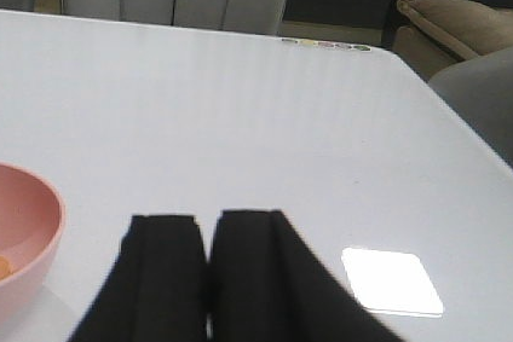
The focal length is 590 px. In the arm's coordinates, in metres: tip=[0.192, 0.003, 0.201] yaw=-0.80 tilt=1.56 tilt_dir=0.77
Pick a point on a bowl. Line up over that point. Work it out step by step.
Bowl: at (7, 212)
Where the gripper would land: (208, 258)
Offset right in the image ≈ -0.120 m
Offset up in the image ≈ 0.241 m
Image right, in the arm's axes = (cos(yaw), sin(yaw)) = (cos(-0.80), sin(-0.80)) = (0.697, -0.717)
Image up, in the arm's axes = (-sin(yaw), cos(yaw)) = (0.717, 0.697)
Move = offset right × image right + offset up × image up = -0.120 × (0.697, -0.717) + 0.241 × (0.717, 0.697) = (0.089, 0.254) m
Target = tip + move = (0.192, 0.003) + (0.089, 0.254) = (0.281, 0.257) m
Distance to move = √(0.089² + 0.254²) = 0.269 m
Already lined up (within 0.02 m)? 0.269 ≥ 0.02, so no
